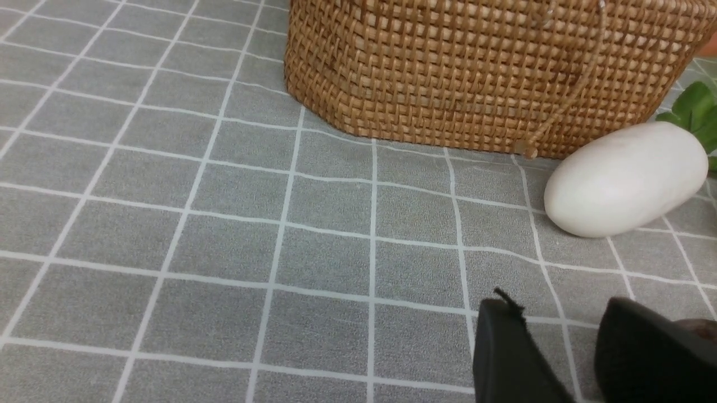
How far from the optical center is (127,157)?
10.82 inches

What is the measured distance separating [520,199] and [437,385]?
14.3 centimetres

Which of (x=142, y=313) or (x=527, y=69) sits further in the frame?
(x=527, y=69)

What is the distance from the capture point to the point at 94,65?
32.4 cm

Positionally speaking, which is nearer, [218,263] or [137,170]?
[218,263]

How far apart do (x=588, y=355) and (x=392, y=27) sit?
0.212 m

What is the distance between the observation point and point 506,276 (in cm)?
27.0

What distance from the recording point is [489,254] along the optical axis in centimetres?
27.9

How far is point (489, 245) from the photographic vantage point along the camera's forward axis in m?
0.284

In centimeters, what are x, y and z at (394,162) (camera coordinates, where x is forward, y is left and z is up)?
(31.7, -2.1, 2.9)

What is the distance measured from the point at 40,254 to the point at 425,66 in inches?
8.59

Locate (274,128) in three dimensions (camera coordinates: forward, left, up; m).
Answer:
(0.316, 0.054, 0.050)

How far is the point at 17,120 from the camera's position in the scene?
27.7 centimetres

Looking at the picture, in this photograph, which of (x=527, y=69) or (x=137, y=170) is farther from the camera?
(x=527, y=69)

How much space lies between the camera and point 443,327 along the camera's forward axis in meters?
0.241

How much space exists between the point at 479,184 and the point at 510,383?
244 millimetres

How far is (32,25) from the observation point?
0.342 meters

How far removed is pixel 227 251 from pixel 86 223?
0.066m

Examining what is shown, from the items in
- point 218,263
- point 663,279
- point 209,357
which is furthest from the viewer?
point 663,279

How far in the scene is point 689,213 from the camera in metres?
0.342

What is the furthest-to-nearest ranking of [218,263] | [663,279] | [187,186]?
[663,279] → [187,186] → [218,263]

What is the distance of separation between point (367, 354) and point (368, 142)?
5.83 inches

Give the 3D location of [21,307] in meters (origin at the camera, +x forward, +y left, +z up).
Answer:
(0.206, 0.138, -0.040)
